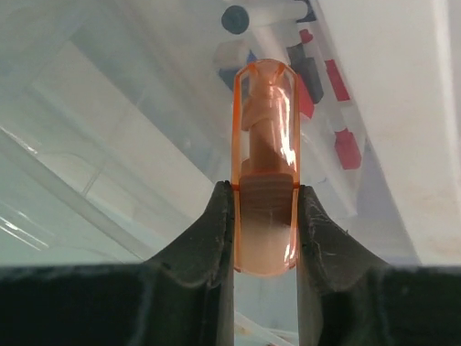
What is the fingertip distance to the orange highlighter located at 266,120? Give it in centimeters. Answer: 3.3
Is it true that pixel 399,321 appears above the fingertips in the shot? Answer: no
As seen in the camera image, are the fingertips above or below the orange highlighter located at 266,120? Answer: below
